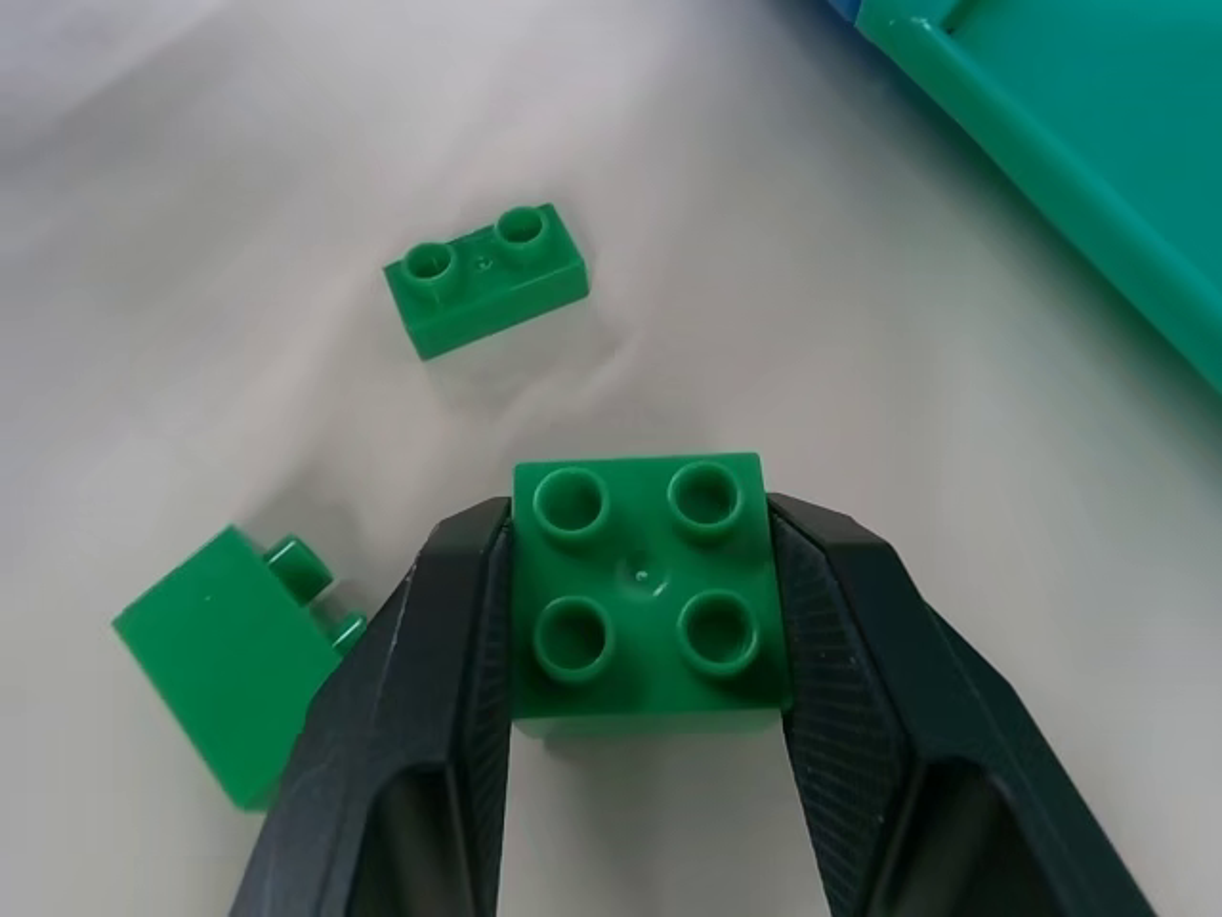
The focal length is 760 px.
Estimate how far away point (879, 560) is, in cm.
7.3
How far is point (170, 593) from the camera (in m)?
0.102
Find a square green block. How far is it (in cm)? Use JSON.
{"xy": [646, 595], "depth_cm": 8.5}
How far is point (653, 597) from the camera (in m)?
0.085
